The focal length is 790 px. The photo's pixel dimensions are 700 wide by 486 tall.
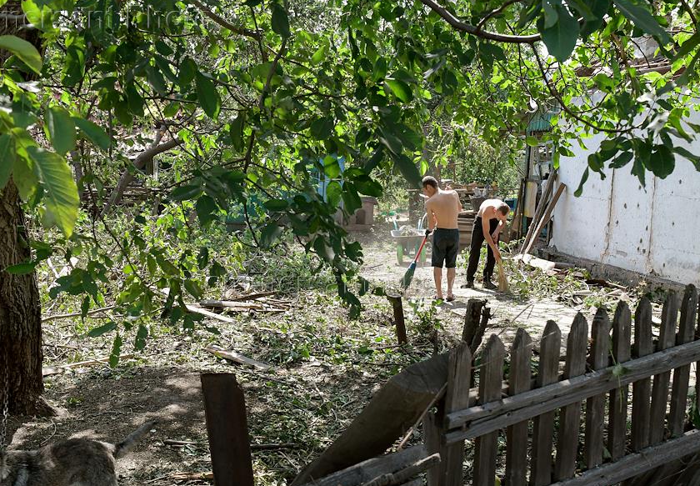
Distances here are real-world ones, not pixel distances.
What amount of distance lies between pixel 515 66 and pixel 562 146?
0.92 m

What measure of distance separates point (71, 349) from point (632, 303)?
8766 millimetres

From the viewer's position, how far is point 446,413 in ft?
10.2

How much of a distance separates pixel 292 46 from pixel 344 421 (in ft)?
10.6

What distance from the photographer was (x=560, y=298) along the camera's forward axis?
1333 centimetres

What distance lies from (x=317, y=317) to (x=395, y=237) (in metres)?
8.23

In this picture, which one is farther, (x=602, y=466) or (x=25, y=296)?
(x=25, y=296)

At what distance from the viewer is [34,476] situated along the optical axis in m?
4.45

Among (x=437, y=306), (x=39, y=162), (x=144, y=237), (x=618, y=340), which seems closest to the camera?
(x=39, y=162)

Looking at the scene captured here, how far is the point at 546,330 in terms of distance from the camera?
137 inches

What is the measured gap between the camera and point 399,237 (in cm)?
1832

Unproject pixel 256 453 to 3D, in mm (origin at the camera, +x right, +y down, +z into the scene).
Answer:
(-712, 1600, 5937)

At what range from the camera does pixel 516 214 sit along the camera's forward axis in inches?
779

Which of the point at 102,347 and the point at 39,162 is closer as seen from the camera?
the point at 39,162

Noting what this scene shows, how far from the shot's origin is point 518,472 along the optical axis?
11.5 feet

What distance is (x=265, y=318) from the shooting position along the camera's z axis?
35.9 ft

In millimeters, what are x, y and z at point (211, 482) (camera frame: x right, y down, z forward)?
(-972, 1674, 5460)

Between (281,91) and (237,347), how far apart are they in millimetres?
5602

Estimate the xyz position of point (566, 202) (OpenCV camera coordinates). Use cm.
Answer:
(478, -89, 1779)

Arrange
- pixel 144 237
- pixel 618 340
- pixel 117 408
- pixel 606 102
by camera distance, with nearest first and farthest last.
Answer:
pixel 618 340, pixel 606 102, pixel 117 408, pixel 144 237

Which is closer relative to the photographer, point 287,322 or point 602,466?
point 602,466

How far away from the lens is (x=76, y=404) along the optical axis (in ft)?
23.3

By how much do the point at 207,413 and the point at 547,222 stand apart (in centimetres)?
1584
